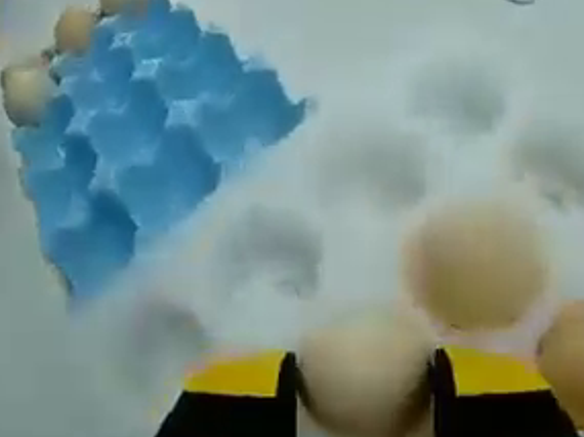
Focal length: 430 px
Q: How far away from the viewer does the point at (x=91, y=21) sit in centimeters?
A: 27.6 centimetres.
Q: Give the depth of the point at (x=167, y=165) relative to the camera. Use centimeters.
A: 19.8 centimetres.
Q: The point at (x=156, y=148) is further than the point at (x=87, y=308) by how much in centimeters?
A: 4.0 centimetres.
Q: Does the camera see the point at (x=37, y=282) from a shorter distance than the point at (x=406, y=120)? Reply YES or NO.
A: NO.
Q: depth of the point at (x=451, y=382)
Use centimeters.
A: 9.9 centimetres.
